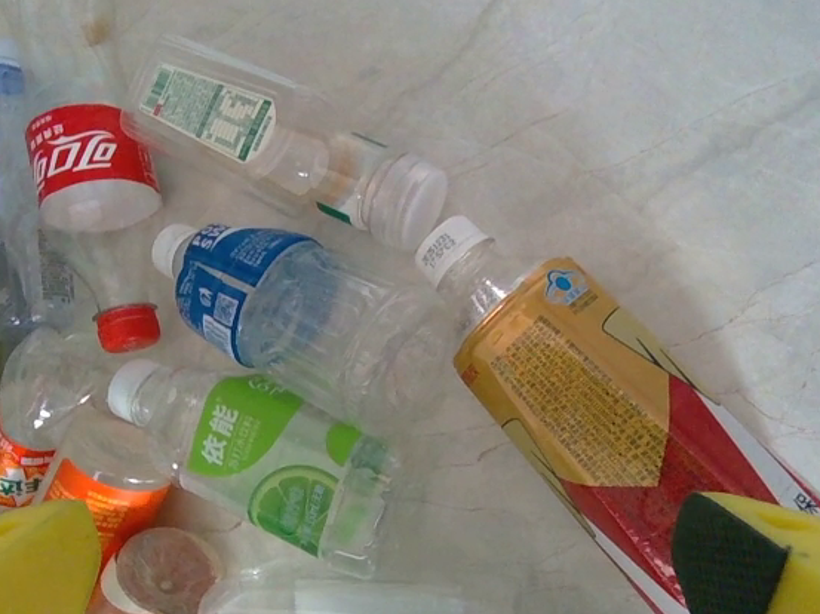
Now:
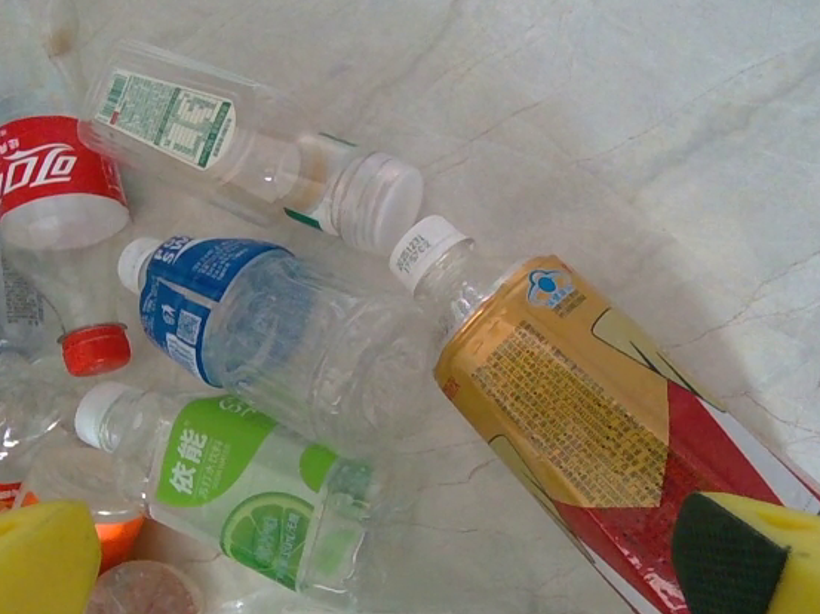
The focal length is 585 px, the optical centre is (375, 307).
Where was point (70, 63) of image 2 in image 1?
[108, 52]
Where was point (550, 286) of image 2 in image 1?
[566, 285]
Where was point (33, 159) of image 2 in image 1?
[76, 145]
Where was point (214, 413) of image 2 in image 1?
[244, 390]
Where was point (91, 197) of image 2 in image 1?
[128, 183]
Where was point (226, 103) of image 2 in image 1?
[267, 101]
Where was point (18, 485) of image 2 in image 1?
[52, 453]
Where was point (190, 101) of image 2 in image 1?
[232, 98]
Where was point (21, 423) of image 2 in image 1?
[57, 394]
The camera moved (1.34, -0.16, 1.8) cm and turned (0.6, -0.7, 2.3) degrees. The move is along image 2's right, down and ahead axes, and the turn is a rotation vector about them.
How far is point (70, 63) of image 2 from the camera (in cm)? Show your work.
In image 1: (108, 52)
Lens distortion: small
Without the rotation = (108, 52) rotated by (-0.6, 0.7, -2.3) degrees = (108, 71)
Shift in x = 108 − 70 = 38 px
Pixels from centre = 108 − 375 = -267 px
Depth = (focal length × move right − pixels from centre × move ahead) / shift = (585 × 1.34 − (-267) × 1.8) / 38 = (783.9 − (-480.6)) / 38 = 1264.5 / 38 = 33.3 cm
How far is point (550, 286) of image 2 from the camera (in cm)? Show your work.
In image 1: (566, 285)
Lens distortion: small
Without the rotation = (566, 285) rotated by (-0.6, 0.7, -2.3) degrees = (573, 283)
Shift in x = 573 − 550 = 23 px
Pixels from centre = 573 − 375 = 198 px
Depth = (focal length × move right − pixels from centre × move ahead) / shift = (585 × 1.34 − 198 × 1.8) / 23 = (783.9 − 356.4) / 23 = 427.5 / 23 = 18.6 cm
